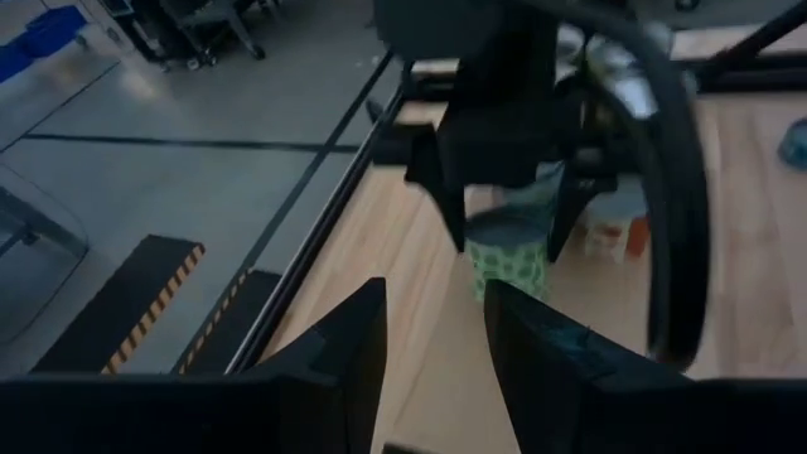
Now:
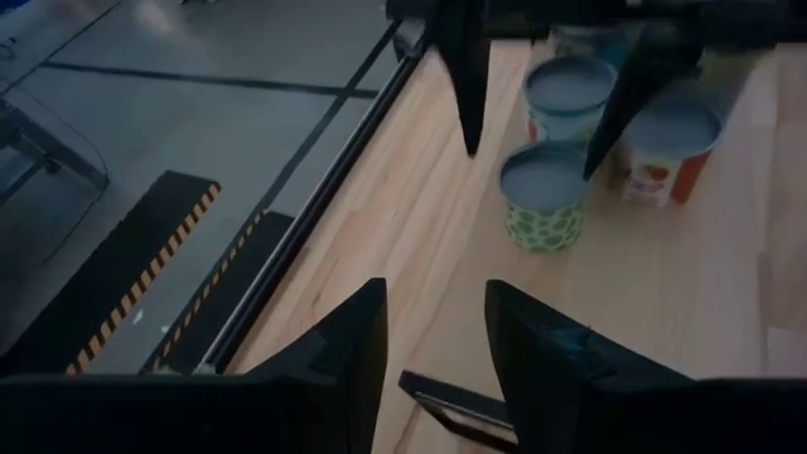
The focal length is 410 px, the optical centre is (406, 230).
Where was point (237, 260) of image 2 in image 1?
[222, 322]
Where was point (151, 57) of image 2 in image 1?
[133, 123]
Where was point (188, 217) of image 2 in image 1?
[171, 280]
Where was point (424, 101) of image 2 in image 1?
hidden
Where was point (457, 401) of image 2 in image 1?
out of view
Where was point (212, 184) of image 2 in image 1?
[196, 246]
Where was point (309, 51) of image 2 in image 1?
[288, 110]
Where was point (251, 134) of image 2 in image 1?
[234, 193]
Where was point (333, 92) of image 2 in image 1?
[313, 149]
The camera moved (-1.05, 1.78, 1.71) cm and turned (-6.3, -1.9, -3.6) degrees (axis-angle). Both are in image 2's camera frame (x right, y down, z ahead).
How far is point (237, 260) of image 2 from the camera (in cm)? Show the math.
Match in image 1: (222, 322)
Lens distortion: small
With the camera's turn undone = (222, 322) rotated by (6.3, 1.9, 3.6) degrees = (237, 264)
Shift in y = 264 - 260 = 4 px, too small to triangulate
Depth ≈ 175.8 cm
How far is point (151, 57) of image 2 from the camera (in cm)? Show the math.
Match in image 1: (133, 123)
Lens distortion: small
With the camera's turn undone = (133, 123) rotated by (6.3, 1.9, 3.6) degrees = (151, 59)
Shift in y = 59 - 57 = 2 px, too small to triangulate
Depth ≈ 326.2 cm
